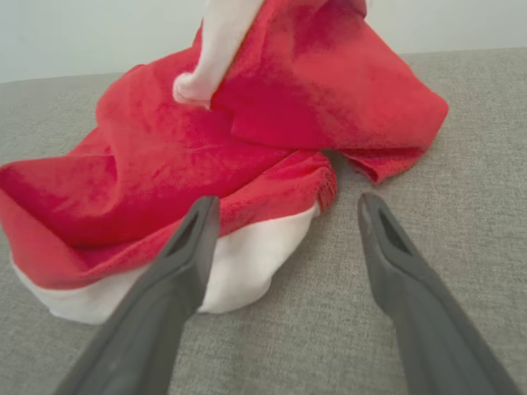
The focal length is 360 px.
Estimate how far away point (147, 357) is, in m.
0.066
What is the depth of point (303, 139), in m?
0.152
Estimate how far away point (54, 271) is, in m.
0.121
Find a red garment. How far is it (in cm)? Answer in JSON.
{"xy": [183, 155], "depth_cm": 14.8}
